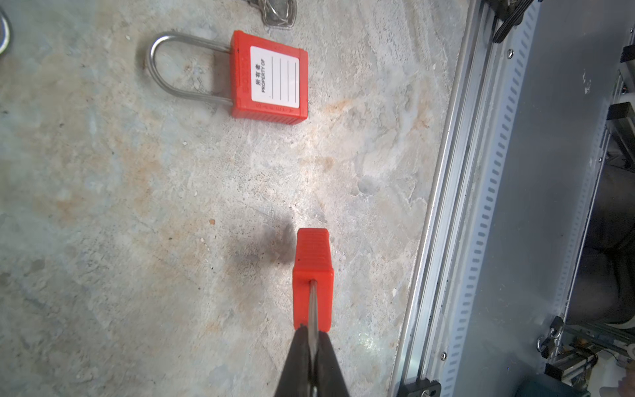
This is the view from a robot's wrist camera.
**Question:** Compute the depth of the red padlock @ (313, 275) in camera coordinates.
**Answer:** 10.7 cm

**Question:** distance camera the spot at pixel (357, 276)
**Answer:** 20.8 cm

**Question:** Give the depth of the spot at pixel (262, 280) relative to the camera.
**Answer:** 16.5 cm

**Question:** Need the closer of the spot at pixel (126, 104) and the spot at pixel (263, 234) to the camera.
**Answer:** the spot at pixel (126, 104)

**Question:** For this photo, is the spot at pixel (400, 108) or the spot at pixel (66, 16) closer to the camera?
**Answer:** the spot at pixel (66, 16)

